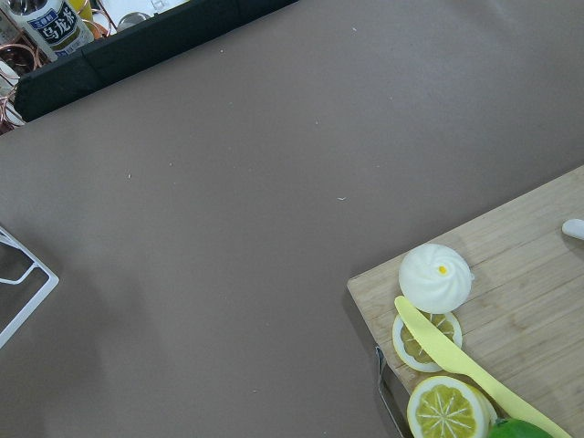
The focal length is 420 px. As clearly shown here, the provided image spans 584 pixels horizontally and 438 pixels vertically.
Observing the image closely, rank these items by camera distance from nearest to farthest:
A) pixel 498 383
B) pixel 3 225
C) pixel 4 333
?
pixel 498 383
pixel 4 333
pixel 3 225

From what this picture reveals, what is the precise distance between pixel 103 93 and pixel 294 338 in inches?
14.52

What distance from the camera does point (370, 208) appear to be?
1.401ft

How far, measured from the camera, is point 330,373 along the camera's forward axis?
37.6 centimetres

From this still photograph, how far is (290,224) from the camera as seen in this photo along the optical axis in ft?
1.408

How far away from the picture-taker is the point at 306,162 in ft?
1.484

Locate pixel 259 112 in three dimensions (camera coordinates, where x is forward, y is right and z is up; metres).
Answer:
(0.480, -0.037, 0.123)

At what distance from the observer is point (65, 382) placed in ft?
1.300

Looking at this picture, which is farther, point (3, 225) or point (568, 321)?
point (3, 225)

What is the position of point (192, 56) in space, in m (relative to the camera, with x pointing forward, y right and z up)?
(0.518, -0.121, 0.202)

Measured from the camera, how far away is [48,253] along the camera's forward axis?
1.459ft

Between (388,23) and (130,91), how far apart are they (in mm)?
318

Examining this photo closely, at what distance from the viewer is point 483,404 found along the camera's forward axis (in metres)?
0.328

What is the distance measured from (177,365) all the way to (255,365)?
2.89 inches

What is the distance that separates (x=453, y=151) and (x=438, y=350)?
0.674 ft

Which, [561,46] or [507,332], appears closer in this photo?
[507,332]

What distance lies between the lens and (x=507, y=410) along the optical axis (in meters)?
0.329

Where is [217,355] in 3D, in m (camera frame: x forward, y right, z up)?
(0.392, -0.069, -0.124)

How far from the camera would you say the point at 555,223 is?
0.389m

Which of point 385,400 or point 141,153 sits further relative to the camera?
point 141,153

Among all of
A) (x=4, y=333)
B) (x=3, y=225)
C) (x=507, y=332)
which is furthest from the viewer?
(x=3, y=225)

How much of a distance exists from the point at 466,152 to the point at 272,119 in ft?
0.689

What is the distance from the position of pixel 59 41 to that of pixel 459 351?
1.792ft
